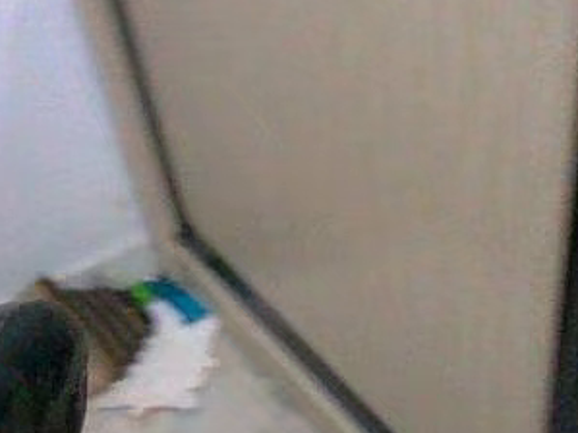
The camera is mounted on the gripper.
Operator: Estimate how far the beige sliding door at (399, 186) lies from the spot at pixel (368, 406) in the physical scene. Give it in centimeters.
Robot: About 33 cm.
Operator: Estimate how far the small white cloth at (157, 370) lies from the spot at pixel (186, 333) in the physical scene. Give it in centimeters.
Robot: About 8 cm.
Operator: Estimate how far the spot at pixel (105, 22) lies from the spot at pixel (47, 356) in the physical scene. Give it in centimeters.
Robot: About 101 cm.
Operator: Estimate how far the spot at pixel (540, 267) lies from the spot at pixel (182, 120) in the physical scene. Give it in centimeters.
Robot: About 60 cm.
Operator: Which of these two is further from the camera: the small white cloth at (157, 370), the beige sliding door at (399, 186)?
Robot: The small white cloth.
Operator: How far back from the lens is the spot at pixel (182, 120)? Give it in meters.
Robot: About 0.99 m.
